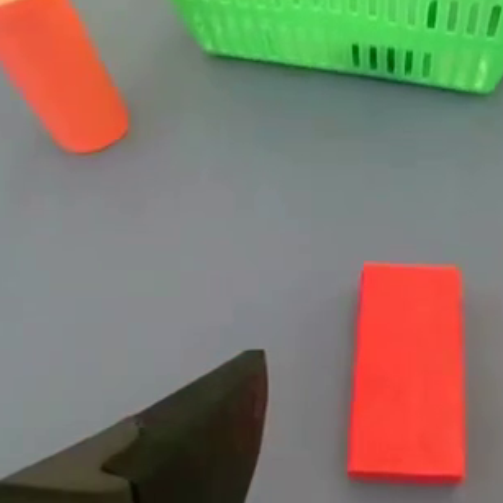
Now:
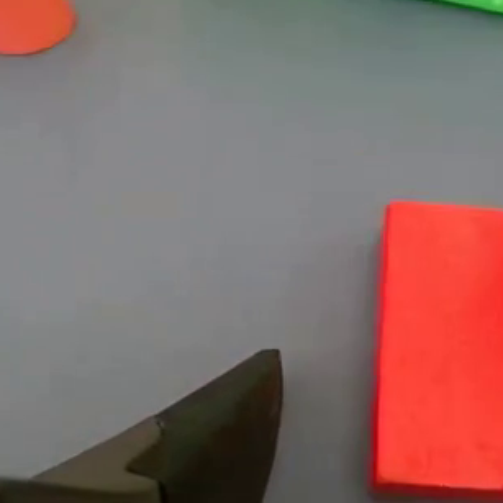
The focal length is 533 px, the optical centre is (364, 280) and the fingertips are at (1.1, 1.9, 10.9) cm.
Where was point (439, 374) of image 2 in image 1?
[398, 391]
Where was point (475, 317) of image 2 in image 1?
[427, 347]
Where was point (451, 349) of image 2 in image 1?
[407, 374]
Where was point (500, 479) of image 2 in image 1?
[440, 467]
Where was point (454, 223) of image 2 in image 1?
[412, 279]
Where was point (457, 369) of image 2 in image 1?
[412, 387]
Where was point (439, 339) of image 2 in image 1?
[398, 367]
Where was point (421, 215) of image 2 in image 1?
[387, 273]
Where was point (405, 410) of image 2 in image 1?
[372, 420]
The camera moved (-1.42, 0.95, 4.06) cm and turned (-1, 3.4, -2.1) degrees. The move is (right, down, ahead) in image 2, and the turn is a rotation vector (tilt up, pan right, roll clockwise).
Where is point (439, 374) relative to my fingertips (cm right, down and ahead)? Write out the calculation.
In image 1: (398, 391)
Lens distortion: small
Corrected for the turn = (398, 391) rotated by (1, -3.4, 2.1) degrees = (362, 382)
Shift in x = 362 − 439 = -77 px
Pixels from centre = 362 − 364 = -2 px
Depth = (focal length × move right − pixels from centre × move ahead) ÷ shift = (533 × (-1.42) − (-2) × 4.06) ÷ (-77) = (-756.86 − (-8.12)) ÷ (-77) = -748.74 ÷ (-77) = 9.7 cm
Right of the camera = (x − centre x) × depth ÷ focal length = (439 − 364) × 9.7 ÷ 533 = 1.4 cm
Down from the camera = (y − centre y) × depth ÷ focal length = (374 − 280) × 9.7 ÷ 533 = 1.7 cm
From the fingertips = (right, down, depth) − fingertips = (1.4, 1.7, 9.7) − (1.1, 1.9, 10.9) = (0.3, -0.2, -1.2) cm
Would the fingertips close on that exact spot? yes
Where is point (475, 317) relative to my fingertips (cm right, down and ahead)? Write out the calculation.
In image 1: (427, 347)
Lens distortion: small
Corrected for the turn = (427, 347) rotated by (1, -3.4, 2.1) degrees = (393, 339)
Shift in x = 393 − 475 = -82 px
Pixels from centre = 393 − 364 = 29 px
Depth = (focal length × move right − pixels from centre × move ahead) ÷ shift = (533 × (-1.42) − 29 × 4.06) ÷ (-82) = (-756.86 − 117.74) ÷ (-82) = -874.6 ÷ (-82) = 10.7 cm
Right of the camera = (x − centre x) × depth ÷ focal length = (475 − 364) × 10.7 ÷ 533 = 2.2 cm
Down from the camera = (y − centre y) × depth ÷ focal length = (317 − 280) × 10.7 ÷ 533 = 0.7 cm
From the fingertips = (right, down, depth) − fingertips = (2.2, 0.7, 10.7) − (1.1, 1.9, 10.9) = (1.1, -1.2, -0.2) cm
Would the fingertips close on that exact spot? maybe
